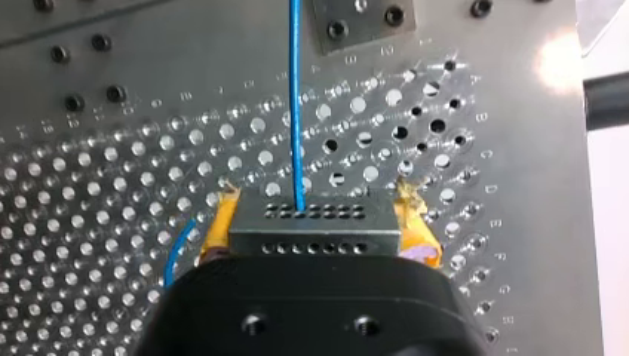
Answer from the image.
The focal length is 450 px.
> So how far away from us is the spot at pixel (242, 91) in this picture in centimetres?
About 27.0 cm.
> How far apart are the spot at pixel (353, 67) and the spot at pixel (242, 91) in real space, point to point in centimetres?
About 6.8 cm.
> Tell me how far into the scene the spot at pixel (309, 245) sits, measured from the camera. I need it in centimetres.
About 10.5 cm.
> Range to the spot at pixel (63, 27) in centimetres?
About 27.7 cm.
> Find the distance between the spot at pixel (353, 67) and the camera. I need it in centimetres.
About 26.7 cm.
